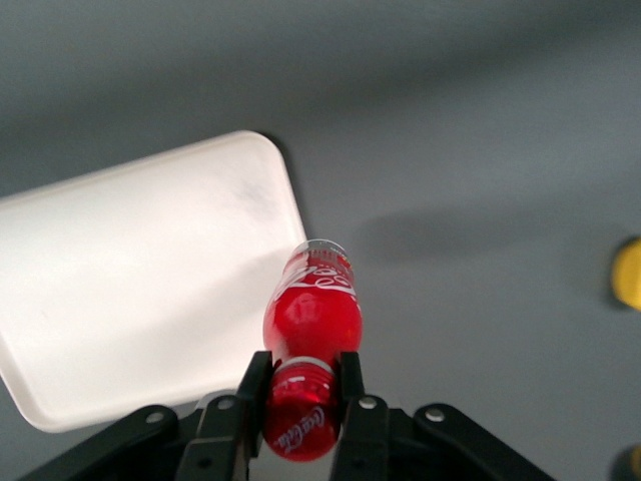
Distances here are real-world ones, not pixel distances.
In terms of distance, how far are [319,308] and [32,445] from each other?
1.647ft

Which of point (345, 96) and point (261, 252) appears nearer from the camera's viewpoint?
point (345, 96)

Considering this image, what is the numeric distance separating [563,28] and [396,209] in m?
0.23

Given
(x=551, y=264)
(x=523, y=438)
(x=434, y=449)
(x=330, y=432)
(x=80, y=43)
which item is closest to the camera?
(x=434, y=449)

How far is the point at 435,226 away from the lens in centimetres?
40.5

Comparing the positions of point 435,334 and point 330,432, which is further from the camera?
point 435,334

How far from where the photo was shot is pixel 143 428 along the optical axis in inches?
3.85

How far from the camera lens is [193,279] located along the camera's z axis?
416 mm

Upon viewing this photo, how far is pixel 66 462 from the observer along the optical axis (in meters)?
0.09

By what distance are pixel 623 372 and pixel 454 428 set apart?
484 millimetres

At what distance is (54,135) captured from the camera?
38.1 cm

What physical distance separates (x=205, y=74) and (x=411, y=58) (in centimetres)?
19.7

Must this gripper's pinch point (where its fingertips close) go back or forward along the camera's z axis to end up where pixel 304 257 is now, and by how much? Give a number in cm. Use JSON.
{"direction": "forward", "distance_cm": 10.0}

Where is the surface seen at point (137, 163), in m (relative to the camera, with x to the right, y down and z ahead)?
(-0.189, -0.078, 0.388)

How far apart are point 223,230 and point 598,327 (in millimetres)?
429

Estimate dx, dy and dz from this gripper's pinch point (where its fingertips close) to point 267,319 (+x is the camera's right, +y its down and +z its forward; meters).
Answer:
(-0.018, -0.015, 0.033)

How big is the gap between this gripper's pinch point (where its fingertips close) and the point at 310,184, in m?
0.26

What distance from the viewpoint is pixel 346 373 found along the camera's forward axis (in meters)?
0.13

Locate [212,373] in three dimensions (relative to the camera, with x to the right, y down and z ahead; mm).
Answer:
(-129, 152, 442)

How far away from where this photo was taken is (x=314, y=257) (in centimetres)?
24.9

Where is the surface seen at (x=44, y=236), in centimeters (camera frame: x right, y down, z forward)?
(-29.7, -0.4, 40.5)

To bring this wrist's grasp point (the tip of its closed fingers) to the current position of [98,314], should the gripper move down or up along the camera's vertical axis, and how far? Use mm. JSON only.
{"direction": "down", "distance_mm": 28}

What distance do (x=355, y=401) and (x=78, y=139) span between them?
401mm

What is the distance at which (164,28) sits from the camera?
35.9 cm

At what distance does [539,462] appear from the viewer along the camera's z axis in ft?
1.56

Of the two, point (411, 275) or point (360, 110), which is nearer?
point (360, 110)

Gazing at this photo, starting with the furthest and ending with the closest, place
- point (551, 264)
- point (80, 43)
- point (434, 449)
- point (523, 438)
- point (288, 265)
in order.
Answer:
point (523, 438) > point (551, 264) > point (80, 43) > point (288, 265) > point (434, 449)
